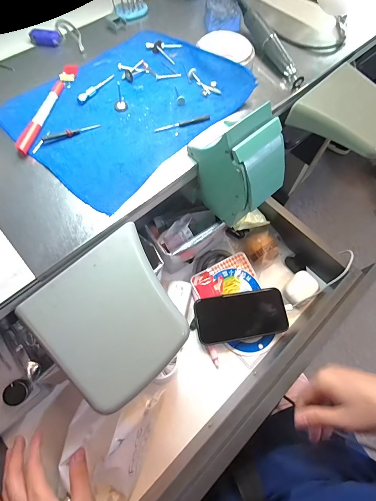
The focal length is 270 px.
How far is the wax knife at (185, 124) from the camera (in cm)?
38.4
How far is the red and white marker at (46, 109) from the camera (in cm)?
38.7
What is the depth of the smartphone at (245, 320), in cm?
44.5
